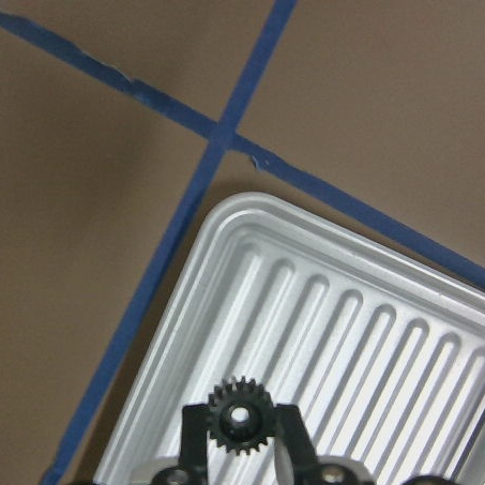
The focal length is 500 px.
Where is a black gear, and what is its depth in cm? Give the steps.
Pixel: (240, 406)
Edge pixels: (239, 380), (244, 450)
Apparent span = sqrt((244 - 239)^2 + (450 - 380)^2) = 70 px
Physical span: about 2.1 cm
Depth = focal length * physical span / apparent span = 500 * 2.1 / 70 = 15.0 cm
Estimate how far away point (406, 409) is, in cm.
28.9
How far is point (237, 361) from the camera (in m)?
0.281
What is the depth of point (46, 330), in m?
0.279
